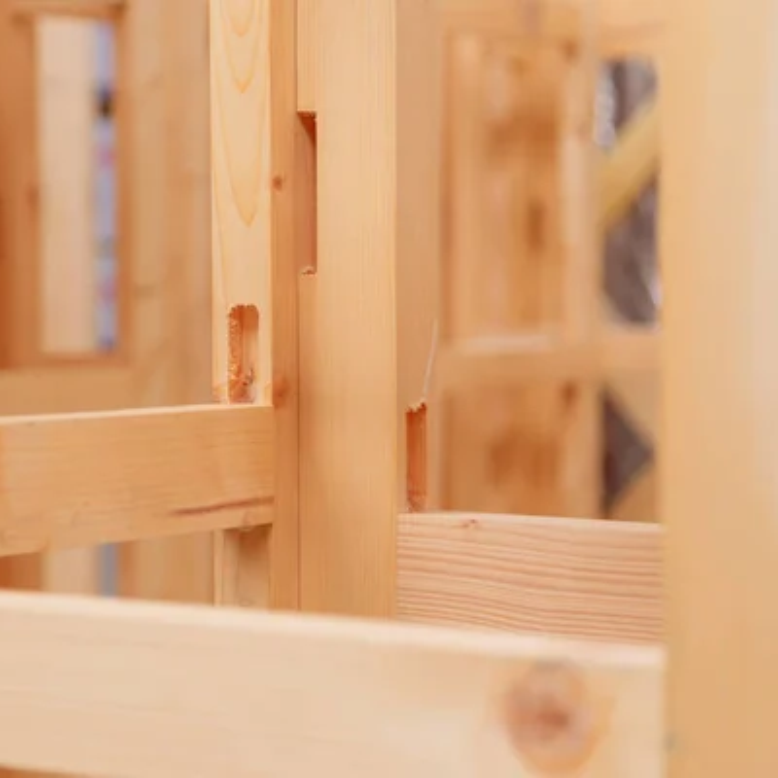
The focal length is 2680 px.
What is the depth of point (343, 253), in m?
1.989
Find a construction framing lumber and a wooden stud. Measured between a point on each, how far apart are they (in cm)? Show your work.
Construction framing lumber: at (92, 479), depth ≈ 180.8 cm
Wooden stud: at (531, 574), depth ≈ 188.8 cm
Offset across the image ≈ 31.2 cm
Depth offset = 188.8 - 180.8 = 8.0 cm
Total distance = √(offset across the image² + depth offset²) = √(31.2² + 8.0²) = 32.2 cm
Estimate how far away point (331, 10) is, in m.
1.984
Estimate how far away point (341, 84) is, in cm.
198.5
